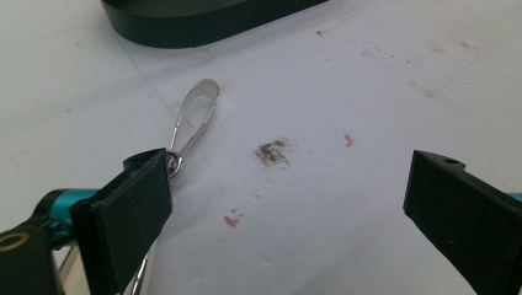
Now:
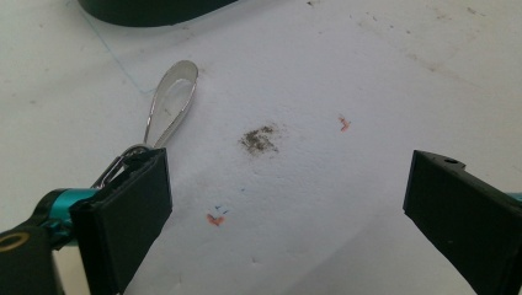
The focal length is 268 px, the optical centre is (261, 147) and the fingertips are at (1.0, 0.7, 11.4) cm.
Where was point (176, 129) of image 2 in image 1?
[197, 140]
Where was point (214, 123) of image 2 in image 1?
[232, 136]
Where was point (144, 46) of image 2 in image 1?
[169, 65]
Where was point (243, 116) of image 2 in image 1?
[257, 130]
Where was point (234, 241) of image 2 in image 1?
[248, 241]
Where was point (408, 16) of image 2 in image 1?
[407, 47]
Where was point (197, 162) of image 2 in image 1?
[216, 170]
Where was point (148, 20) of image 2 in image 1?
[172, 42]
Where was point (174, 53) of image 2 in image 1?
[195, 72]
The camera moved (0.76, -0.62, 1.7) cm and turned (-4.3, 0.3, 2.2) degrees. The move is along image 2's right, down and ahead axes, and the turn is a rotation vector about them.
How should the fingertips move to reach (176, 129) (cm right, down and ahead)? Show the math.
In image 1: (197, 140)
Lens distortion: small
Corrected for the turn = (197, 140) rotated by (4.3, -0.3, -2.2) degrees = (195, 122)
Disparity in x = 195 - 176 = 19 px
Pixels from centre = 195 - 261 = -66 px
Depth = (focal length · move right - pixels from centre · move ahead) / disparity = (268 · 0.76 - (-66) · 1.7) / 19 = (203.68 - (-112.2)) / 19 = 315.88 / 19 = 16.6 cm
Right of the camera = (x - centre x) · depth / focal length = (176 - 261) · 16.6 / 268 = -5.3 cm
Down from the camera = (y - centre y) · depth / focal length = (129 - 147) · 16.6 / 268 = -1.1 cm
From the fingertips = (right, down, depth) - fingertips = (-5.3, -1.1, 16.6) - (1.0, 0.7, 11.4) = (-6.3, -1.8, 5.2) cm
Between the fingers? no
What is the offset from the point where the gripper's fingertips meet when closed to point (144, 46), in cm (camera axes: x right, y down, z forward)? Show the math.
In image 1: (169, 65)
Lens distortion: small
Corrected for the turn = (169, 65) rotated by (4.3, -0.3, -2.2) degrees = (161, 46)
Disparity in x = 161 - 144 = 17 px
Pixels from centre = 161 - 261 = -100 px
Depth = (focal length · move right - pixels from centre · move ahead) / disparity = (268 · 0.76 - (-100) · 1.7) / 17 = (203.68 - (-170)) / 17 = 373.68 / 17 = 22.0 cm
Right of the camera = (x - centre x) · depth / focal length = (144 - 261) · 22.0 / 268 = -9.6 cm
Down from the camera = (y - centre y) · depth / focal length = (46 - 147) · 22.0 / 268 = -8.3 cm
From the fingertips = (right, down, depth) - fingertips = (-9.6, -8.3, 22.0) - (1.0, 0.7, 11.4) = (-10.6, -9.0, 10.6) cm
Between the fingers? no
